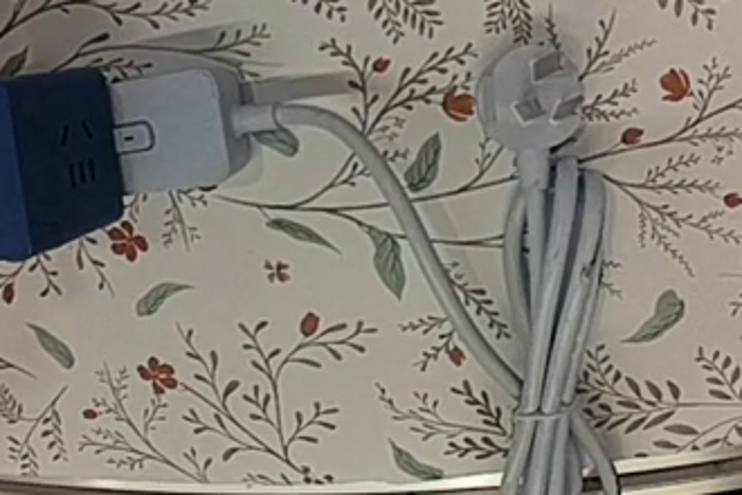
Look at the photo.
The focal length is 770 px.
**Question:** If the centre marker had to be moved to sit on the plug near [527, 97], should the marker go left or right?
[A] right [B] left
**Answer:** A

**Question:** Where should a text box go to avoid covering the plug, left or right?
[A] right [B] left
**Answer:** B

